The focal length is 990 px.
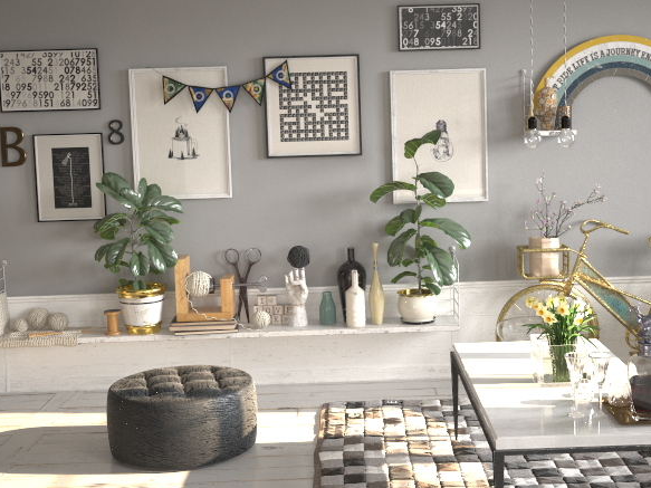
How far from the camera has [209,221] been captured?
239 inches

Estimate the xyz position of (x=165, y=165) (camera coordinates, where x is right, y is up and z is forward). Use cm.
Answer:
(-96, 47, 600)

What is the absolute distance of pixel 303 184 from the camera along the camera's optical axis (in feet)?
19.7

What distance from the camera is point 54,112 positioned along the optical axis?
600 cm

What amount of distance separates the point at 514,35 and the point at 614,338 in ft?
6.48

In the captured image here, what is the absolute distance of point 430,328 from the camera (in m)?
5.80

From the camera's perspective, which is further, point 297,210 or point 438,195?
point 297,210

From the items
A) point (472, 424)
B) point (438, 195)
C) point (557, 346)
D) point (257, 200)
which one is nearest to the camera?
point (557, 346)

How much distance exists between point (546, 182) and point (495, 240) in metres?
0.47

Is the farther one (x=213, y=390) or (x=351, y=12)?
(x=351, y=12)

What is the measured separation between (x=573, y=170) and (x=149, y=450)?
119 inches

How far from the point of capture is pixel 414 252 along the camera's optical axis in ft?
19.9

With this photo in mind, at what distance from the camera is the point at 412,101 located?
19.4 feet

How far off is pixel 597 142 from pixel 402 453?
2.41 meters

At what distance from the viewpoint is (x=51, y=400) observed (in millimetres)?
5982

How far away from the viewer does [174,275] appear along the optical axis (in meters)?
5.84

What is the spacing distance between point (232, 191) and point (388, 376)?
4.88ft

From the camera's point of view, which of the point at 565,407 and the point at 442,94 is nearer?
the point at 565,407

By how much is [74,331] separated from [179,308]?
64cm

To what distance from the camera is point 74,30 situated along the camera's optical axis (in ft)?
19.5

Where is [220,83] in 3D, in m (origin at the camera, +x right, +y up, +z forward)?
(-0.63, 0.97, 5.93)

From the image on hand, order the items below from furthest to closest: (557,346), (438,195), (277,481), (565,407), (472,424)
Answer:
(438,195)
(472,424)
(277,481)
(557,346)
(565,407)

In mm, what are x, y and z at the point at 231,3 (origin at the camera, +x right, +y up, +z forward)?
(-560, 1436, 5888)
